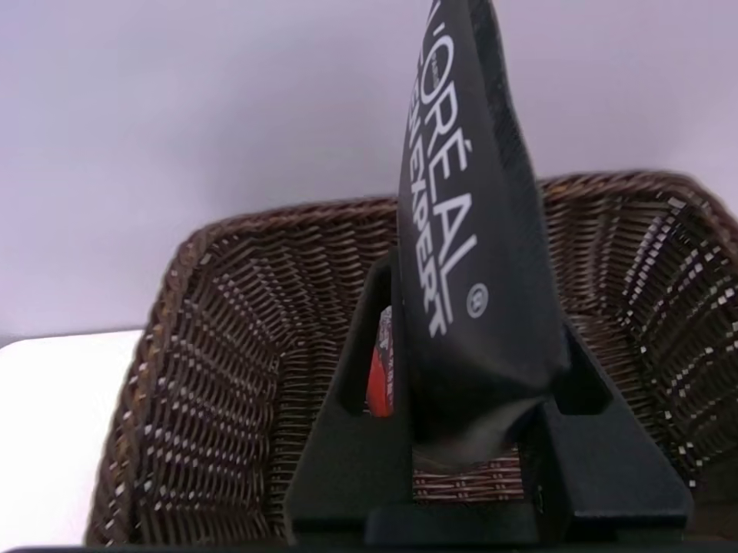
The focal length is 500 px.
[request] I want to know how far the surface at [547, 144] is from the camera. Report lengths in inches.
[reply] Approximately 11 inches.
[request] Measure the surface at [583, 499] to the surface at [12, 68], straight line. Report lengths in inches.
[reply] Approximately 12 inches.
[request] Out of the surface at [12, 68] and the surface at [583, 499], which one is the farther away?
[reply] The surface at [12, 68].
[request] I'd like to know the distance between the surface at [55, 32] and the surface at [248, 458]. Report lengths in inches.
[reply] Approximately 9 inches.
